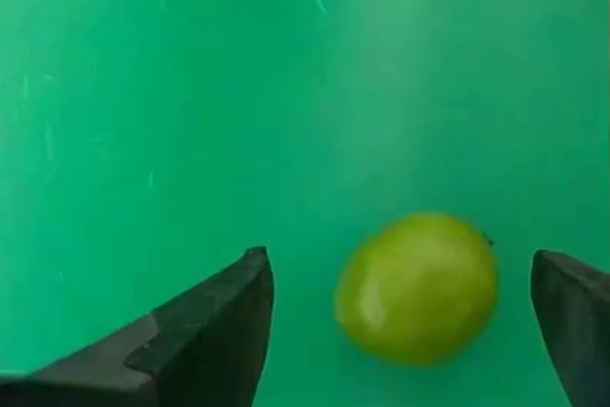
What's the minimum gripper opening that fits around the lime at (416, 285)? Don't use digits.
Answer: two inches
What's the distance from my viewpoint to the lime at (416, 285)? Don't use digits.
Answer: five inches
